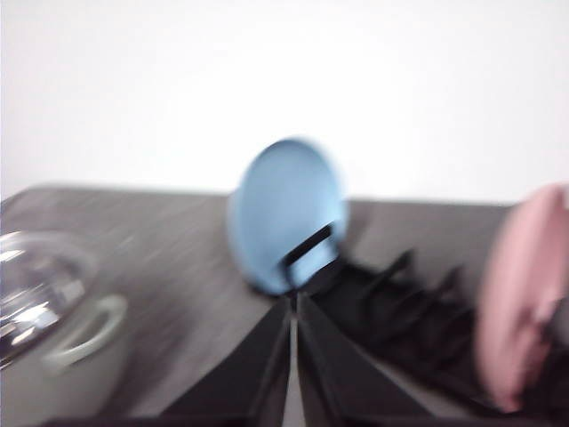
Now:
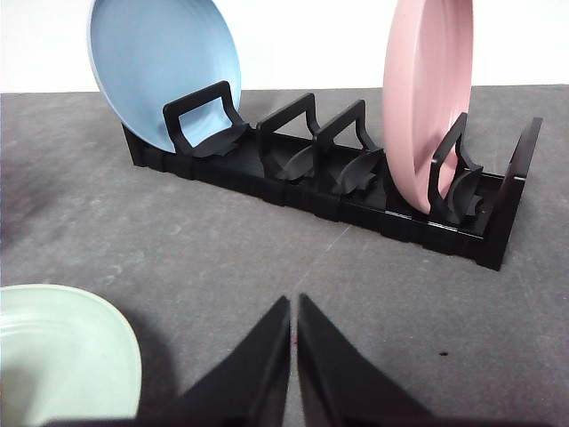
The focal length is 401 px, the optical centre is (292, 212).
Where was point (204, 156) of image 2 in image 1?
[310, 293]
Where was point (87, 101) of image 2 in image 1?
[209, 205]
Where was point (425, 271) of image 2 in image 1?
out of view
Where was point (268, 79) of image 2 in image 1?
[365, 192]
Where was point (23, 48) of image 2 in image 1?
[161, 157]
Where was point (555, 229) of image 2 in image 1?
out of view
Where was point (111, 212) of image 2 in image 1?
hidden
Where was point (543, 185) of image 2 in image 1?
out of view
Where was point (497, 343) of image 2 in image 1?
out of view
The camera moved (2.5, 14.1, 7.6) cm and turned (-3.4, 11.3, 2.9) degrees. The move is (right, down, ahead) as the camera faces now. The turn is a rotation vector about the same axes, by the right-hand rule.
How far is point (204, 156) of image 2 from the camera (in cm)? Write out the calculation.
Match in image 1: (310, 293)
Lens distortion: small
Without the rotation = (310, 293) rotated by (3.4, -11.3, -2.9) degrees = (234, 270)
Disparity in y = 270 - 156 = 114 px
Pixels from centre = 270 - 212 = 58 px
Depth = (focal length * move down - pixels from centre * move ahead) / disparity = (401 * 14.1 - 58 * 7.6) / 114 = (5654.1 - 440.8) / 114 = 5213.3 / 114 = 45.7 cm
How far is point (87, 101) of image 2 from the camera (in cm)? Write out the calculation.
Match in image 1: (209, 205)
Lens distortion: small
Without the rotation = (209, 205) rotated by (3.4, -11.3, -2.9) degrees = (121, 186)
Disparity in y = 186 - 101 = 85 px
Pixels from centre = 186 - 212 = -26 px
Depth = (focal length * move down - pixels from centre * move ahead) / disparity = (401 * 14.1 - (-26) * 7.6) / 85 = (5654.1 - (-197.6)) / 85 = 5851.7 / 85 = 68.8 cm
